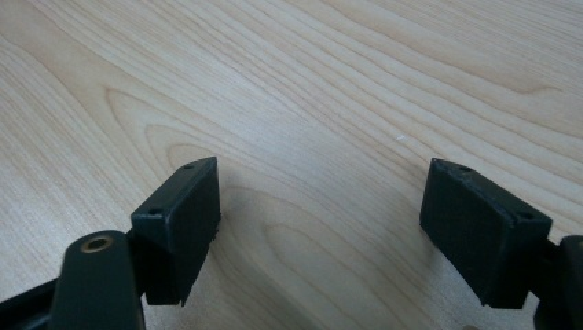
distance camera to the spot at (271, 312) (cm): 9.4
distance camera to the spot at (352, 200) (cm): 11.1
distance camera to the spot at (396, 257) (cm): 10.2
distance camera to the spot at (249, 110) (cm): 12.9
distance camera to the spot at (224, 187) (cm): 11.4
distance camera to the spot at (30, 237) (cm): 10.6
